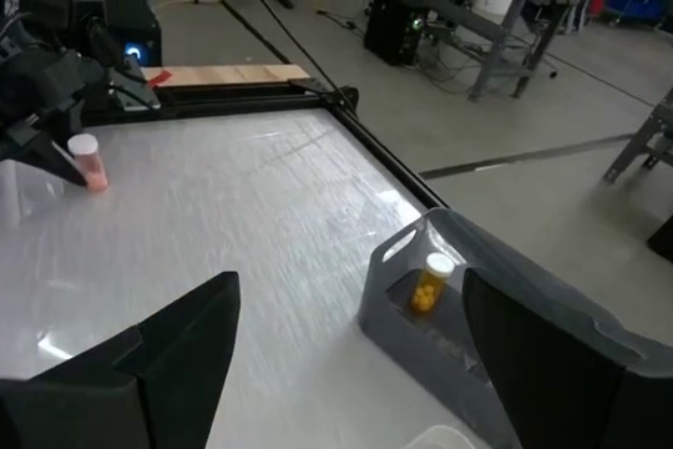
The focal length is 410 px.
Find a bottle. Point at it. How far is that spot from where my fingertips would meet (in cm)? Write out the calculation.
Where the fingertips would meet: at (361, 293), depth ~ 10.9 cm
Bottle: at (84, 145), depth ~ 42.3 cm
Ahead = object depth - fingertip depth = 42.3 - 10.9 = 31.4 cm
Right of the fingertips ~ -26.0 cm
Down from the fingertips ~ -10.1 cm
Distance = sqrt(ahead**2 + right**2 + down**2) = sqrt(31.4**2 + (-26.0)**2 + (-10.1)**2) = 42.0 cm
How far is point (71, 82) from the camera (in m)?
0.36
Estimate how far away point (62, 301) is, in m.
0.34
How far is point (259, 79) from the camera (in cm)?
73.8
